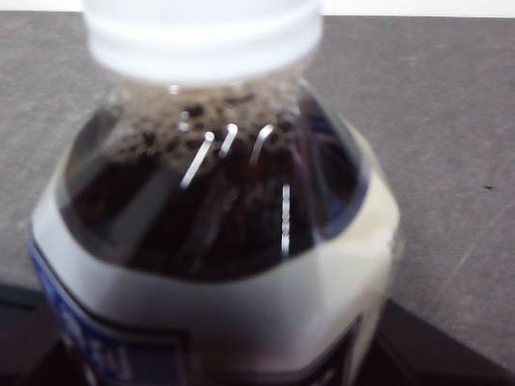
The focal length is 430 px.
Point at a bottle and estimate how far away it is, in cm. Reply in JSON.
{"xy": [257, 292], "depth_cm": 5.8}
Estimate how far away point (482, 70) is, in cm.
41.8
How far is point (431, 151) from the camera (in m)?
0.338
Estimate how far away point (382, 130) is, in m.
0.362
